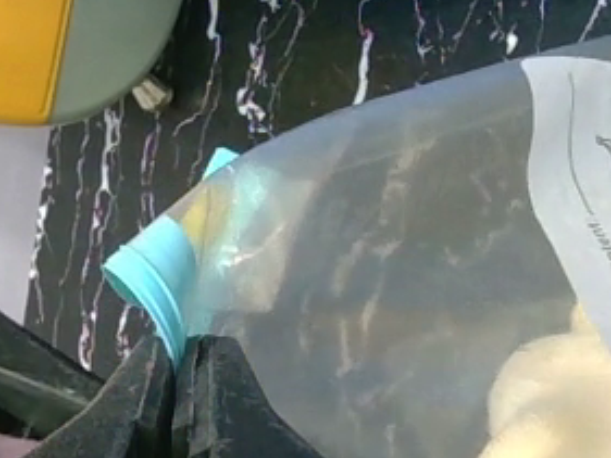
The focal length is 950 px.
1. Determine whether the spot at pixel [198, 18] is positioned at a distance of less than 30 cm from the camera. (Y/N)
N
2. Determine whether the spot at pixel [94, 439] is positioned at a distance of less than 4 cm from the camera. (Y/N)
N
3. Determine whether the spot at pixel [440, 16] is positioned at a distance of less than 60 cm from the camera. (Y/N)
Y
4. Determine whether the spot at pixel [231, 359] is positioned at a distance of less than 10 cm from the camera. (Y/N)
N
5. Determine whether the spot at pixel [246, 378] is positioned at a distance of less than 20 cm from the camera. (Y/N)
Y
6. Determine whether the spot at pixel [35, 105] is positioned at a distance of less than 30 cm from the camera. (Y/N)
N
